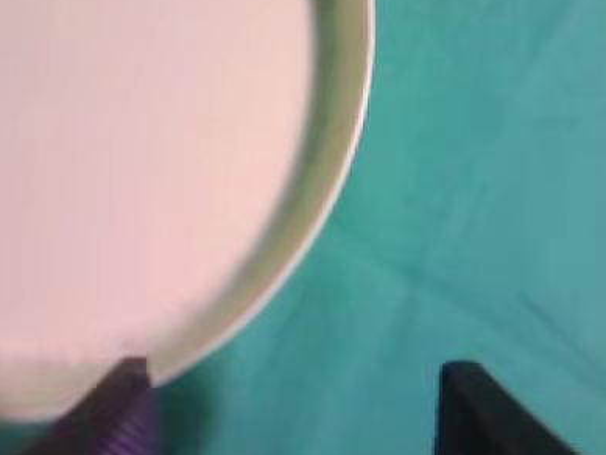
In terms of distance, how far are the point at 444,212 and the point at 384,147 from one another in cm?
2.7

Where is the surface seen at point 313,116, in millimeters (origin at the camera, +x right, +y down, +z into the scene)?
(3, -33, 227)

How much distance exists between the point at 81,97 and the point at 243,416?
0.108m

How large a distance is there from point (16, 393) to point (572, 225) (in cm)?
16.9

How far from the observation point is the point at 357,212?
236 millimetres

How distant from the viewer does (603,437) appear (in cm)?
22.6

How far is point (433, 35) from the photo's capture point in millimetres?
237

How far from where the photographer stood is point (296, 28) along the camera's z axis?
9.04 inches

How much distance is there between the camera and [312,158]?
0.225 m

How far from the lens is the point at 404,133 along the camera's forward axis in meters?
0.236

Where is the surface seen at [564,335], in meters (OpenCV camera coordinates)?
(0.077, 0.032, 0.229)

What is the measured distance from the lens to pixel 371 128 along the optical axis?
23.7cm

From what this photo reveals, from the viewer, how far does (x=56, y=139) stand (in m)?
0.228

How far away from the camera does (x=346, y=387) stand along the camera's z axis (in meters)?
0.232

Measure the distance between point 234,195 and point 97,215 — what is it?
0.041 m

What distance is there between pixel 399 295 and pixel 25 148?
0.396ft

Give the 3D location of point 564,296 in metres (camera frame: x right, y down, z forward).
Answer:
(0.078, 0.020, 0.229)
